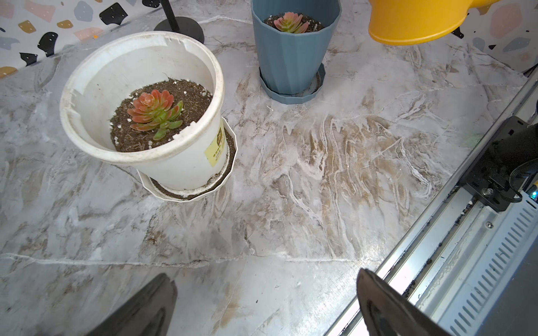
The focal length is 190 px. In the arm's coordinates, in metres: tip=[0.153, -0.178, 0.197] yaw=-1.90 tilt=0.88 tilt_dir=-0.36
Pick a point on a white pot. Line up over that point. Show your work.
White pot: at (180, 165)
Spot straight below the gripper: (259, 269)
Offset right in the image: about -0.098 m
Offset up in the image: about 0.107 m
Image right, in the arm's axes = (cos(yaw), sin(yaw)) = (cos(-1.90), sin(-1.90)) = (-0.323, -0.946)
Image up, in the arm's axes = (-sin(yaw), cos(yaw)) = (0.946, -0.323)
Move = offset right * image right + offset up * image up = -0.098 * (-0.323, -0.946) + 0.107 * (0.946, -0.323) = (0.133, 0.058) m
Goal = tip + move = (0.153, -0.178) + (0.133, 0.058) = (0.286, -0.120) m
Distance to move = sqrt(0.133^2 + 0.058^2) = 0.145 m
Already lined up (within 0.02 m)? 0.145 >= 0.02, so no
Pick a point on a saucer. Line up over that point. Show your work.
Saucer: at (180, 197)
Spot straight below the gripper: (259, 269)
Offset right in the image: about -0.127 m
Offset up in the image: about 0.097 m
Image right, in the arm's axes = (cos(yaw), sin(yaw)) = (cos(-1.90), sin(-1.90)) = (-0.323, -0.946)
Image up, in the arm's axes = (-sin(yaw), cos(yaw)) = (0.946, -0.323)
Move = offset right * image right + offset up * image up = -0.127 * (-0.323, -0.946) + 0.097 * (0.946, -0.323) = (0.133, 0.089) m
Goal = tip + move = (0.153, -0.178) + (0.133, 0.089) = (0.286, -0.089) m
Distance to move = sqrt(0.133^2 + 0.089^2) = 0.160 m
Already lined up (within 0.02 m)? 0.160 >= 0.02, so no
